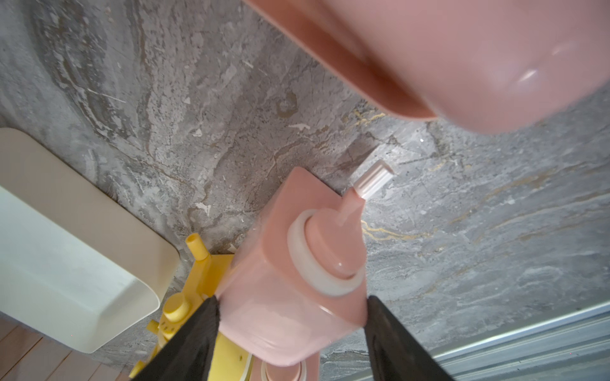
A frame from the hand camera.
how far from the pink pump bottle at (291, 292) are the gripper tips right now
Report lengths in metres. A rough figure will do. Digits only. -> 0.02
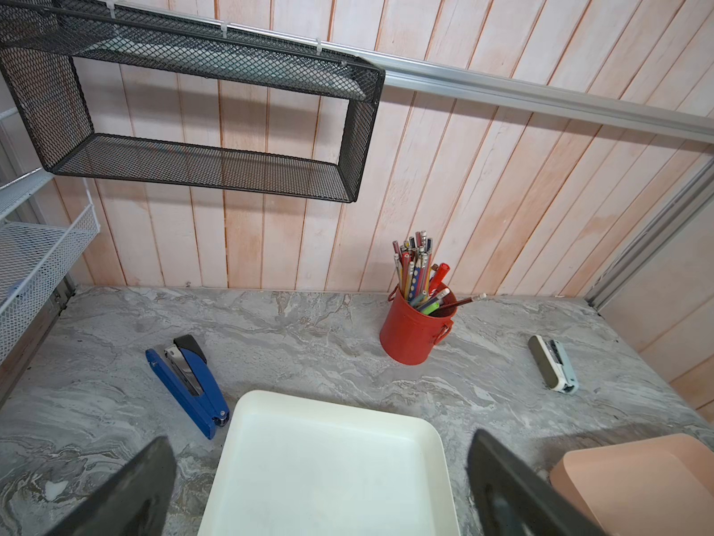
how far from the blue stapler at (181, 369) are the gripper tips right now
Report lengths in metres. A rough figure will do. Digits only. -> 0.38
